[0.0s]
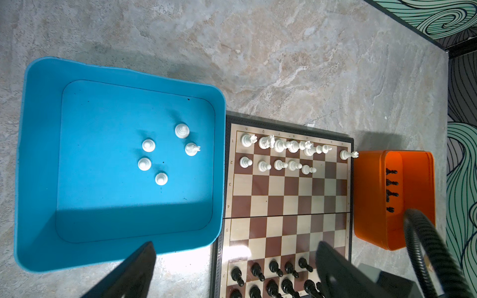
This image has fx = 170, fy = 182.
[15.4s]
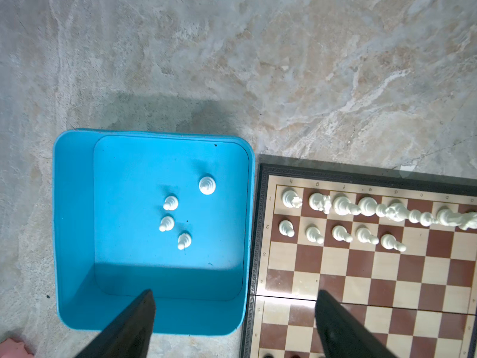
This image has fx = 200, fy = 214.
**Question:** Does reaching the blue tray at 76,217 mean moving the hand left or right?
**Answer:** Left

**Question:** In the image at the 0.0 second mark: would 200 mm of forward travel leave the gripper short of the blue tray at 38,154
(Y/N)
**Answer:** N

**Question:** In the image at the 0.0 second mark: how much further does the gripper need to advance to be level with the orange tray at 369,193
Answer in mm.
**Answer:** Approximately 204 mm

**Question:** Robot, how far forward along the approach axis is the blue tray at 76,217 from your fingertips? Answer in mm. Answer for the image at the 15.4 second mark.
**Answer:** Approximately 115 mm

